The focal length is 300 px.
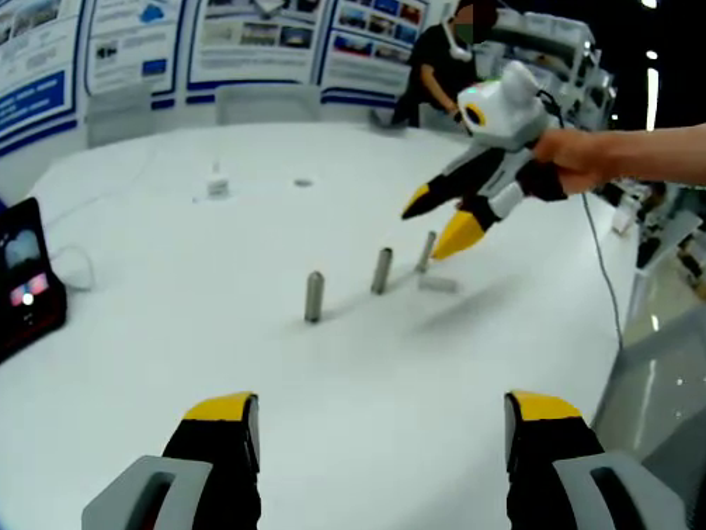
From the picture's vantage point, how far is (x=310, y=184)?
55.3cm

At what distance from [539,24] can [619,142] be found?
260.4cm

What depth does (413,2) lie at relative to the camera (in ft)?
5.95

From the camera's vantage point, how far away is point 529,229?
1.885 ft

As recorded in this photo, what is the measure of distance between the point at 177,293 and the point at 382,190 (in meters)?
0.44

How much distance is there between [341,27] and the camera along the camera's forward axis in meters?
1.75

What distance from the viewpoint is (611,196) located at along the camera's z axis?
3663 millimetres

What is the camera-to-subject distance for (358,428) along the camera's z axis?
0.21 meters

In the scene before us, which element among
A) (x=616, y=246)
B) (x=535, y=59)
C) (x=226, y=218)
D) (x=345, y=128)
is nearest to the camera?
(x=226, y=218)

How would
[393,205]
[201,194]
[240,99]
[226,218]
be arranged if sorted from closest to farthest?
1. [226,218]
2. [201,194]
3. [393,205]
4. [240,99]

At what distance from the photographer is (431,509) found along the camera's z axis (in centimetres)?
15.3

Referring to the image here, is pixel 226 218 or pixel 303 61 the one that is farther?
pixel 303 61

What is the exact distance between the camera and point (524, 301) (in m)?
0.36

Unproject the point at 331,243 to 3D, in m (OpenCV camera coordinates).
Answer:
(-0.029, -0.029, 0.404)

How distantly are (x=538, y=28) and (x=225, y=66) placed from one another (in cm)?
246.8

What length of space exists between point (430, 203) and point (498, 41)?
3054 mm

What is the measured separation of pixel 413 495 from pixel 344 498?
0.05 metres

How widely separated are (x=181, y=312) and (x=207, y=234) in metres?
0.15

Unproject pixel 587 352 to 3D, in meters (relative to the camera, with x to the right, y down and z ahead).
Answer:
(0.307, 0.120, 0.292)

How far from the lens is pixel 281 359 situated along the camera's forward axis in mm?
247

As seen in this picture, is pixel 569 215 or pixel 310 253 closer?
pixel 310 253

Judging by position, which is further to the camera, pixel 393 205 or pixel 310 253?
pixel 393 205

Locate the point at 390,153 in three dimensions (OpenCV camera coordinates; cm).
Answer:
(11.0, -33.1, 83.9)
